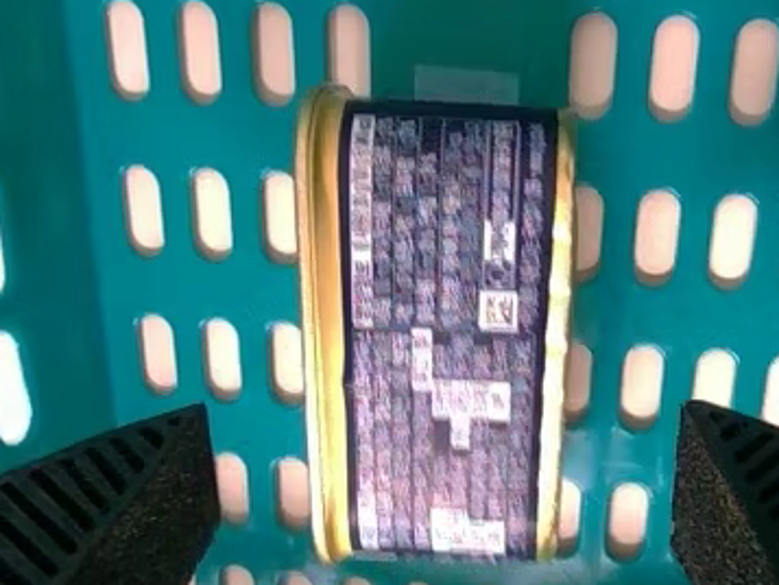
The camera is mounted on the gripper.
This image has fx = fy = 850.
- Does the width of the can exceed 0.089m? Reply YES or NO.
- NO
